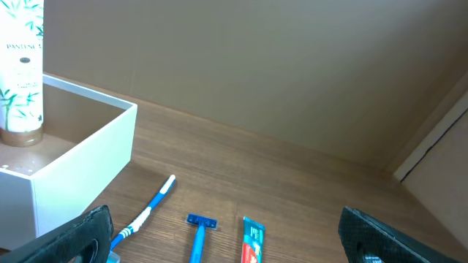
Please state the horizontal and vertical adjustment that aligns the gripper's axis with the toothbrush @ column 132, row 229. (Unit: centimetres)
11.5 centimetres left, then 14.4 centimetres down
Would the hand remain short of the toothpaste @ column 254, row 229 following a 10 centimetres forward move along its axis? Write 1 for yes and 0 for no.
1
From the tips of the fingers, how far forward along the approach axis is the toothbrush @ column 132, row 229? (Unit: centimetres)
12.7 centimetres
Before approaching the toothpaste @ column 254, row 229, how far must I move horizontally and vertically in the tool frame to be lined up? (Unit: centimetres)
3.0 centimetres right, then 18.8 centimetres down
